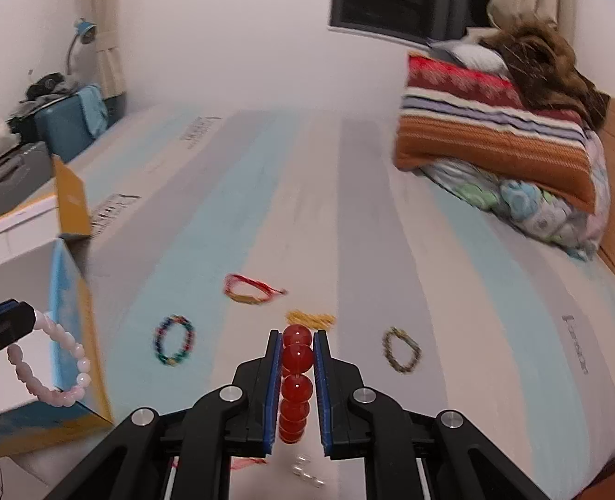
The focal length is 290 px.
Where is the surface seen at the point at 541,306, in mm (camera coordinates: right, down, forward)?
(479, 104, 427)

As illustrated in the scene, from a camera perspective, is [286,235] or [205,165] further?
[205,165]

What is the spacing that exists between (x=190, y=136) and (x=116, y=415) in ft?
3.043

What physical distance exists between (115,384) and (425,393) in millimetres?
386

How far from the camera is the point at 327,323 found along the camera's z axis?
14.64 inches

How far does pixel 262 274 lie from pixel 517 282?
0.520 m

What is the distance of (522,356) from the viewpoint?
1.111ft

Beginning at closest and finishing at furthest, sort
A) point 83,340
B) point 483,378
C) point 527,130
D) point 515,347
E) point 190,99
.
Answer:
point 83,340
point 483,378
point 515,347
point 527,130
point 190,99

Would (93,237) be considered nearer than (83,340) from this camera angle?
No

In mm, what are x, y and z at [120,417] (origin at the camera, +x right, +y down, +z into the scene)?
(-214, 187, 230)

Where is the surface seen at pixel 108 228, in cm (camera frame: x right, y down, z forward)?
(-41.6, -5.3, 49.1)

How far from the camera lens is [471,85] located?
26.64 inches

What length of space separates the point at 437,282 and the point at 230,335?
13.91 inches

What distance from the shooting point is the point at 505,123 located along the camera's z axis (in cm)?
60.6

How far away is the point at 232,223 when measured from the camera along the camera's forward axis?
538 millimetres

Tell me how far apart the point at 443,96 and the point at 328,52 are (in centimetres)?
53.2

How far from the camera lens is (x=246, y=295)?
0.394 meters

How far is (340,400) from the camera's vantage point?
73 mm

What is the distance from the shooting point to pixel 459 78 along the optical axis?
2.263ft

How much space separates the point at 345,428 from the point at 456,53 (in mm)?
1078

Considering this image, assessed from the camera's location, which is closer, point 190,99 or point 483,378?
point 483,378

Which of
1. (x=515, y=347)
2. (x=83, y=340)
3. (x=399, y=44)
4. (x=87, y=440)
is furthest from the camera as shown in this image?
(x=399, y=44)

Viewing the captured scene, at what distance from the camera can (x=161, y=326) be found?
0.335 m
